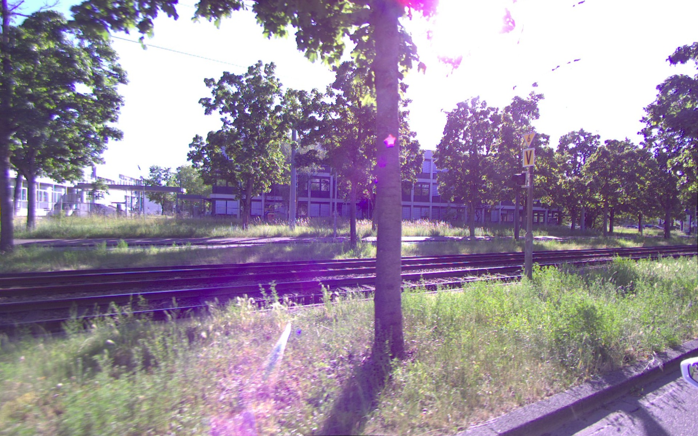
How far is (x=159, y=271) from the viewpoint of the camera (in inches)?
391

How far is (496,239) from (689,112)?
12060 millimetres

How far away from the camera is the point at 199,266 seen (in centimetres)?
1043

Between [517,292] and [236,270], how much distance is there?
7895mm

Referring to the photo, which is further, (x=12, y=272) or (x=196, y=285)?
(x=12, y=272)

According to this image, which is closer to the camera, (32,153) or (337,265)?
(337,265)

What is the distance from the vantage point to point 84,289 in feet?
25.2

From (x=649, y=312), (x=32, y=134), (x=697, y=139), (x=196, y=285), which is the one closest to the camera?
(x=649, y=312)

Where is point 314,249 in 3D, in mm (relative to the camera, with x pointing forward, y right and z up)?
(14749, -1538, -1129)

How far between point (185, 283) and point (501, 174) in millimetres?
19196

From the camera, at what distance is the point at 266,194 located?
55571mm

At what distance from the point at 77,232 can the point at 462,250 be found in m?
21.3

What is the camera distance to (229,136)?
79.3 ft

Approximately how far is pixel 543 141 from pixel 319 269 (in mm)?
17028

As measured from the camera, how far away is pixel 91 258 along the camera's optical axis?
10747 mm

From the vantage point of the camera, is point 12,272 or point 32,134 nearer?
point 12,272

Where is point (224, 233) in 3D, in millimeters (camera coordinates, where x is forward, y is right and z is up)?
(24814, -8822, -830)

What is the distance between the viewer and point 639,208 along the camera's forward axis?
202ft

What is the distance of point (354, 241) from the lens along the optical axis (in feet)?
54.5

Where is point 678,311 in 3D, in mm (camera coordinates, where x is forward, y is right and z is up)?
(5382, 4909, -1312)

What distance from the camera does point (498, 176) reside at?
71.8ft

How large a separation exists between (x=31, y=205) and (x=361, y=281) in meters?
22.0

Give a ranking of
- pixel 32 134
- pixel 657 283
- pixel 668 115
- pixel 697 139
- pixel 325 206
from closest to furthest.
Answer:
pixel 657 283 → pixel 697 139 → pixel 668 115 → pixel 32 134 → pixel 325 206
